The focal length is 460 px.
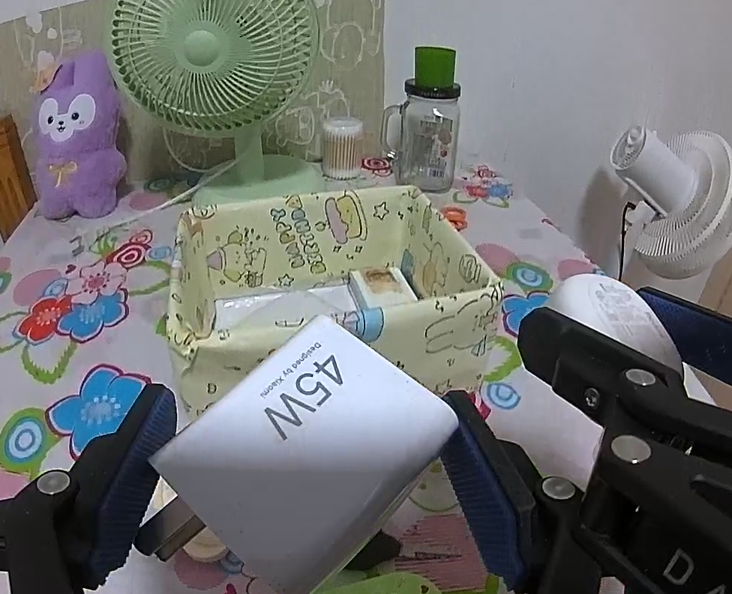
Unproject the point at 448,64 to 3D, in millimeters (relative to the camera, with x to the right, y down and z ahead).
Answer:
(108, -278, 505)

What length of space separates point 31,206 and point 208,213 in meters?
0.446

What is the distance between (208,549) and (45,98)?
579mm

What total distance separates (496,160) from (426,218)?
0.479 m

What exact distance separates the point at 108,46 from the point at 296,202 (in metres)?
0.267

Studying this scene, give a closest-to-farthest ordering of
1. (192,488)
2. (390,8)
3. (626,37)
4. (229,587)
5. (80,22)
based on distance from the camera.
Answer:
1. (192,488)
2. (229,587)
3. (80,22)
4. (390,8)
5. (626,37)

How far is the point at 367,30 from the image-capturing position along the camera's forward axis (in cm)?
58.2

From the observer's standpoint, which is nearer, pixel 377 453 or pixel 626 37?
pixel 377 453

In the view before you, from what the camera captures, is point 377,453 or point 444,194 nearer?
point 377,453

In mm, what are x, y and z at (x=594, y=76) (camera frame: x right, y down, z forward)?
(435, -393, 705)

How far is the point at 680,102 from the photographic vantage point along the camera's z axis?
0.785 metres

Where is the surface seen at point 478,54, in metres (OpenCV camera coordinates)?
(0.188, -0.376, 0.641)

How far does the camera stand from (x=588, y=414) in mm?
95

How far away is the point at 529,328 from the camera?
12.6cm

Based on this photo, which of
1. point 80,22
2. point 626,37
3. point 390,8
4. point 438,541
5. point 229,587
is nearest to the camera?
point 229,587

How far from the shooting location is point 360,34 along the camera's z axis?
22.95 inches

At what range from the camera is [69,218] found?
20.60 inches

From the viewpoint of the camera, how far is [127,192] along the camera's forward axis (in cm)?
58.4

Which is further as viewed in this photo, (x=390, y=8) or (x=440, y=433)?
(x=390, y=8)

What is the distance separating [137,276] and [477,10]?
61.0 cm

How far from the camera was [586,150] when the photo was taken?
0.798 m

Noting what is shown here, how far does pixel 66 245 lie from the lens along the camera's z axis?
18.48 inches
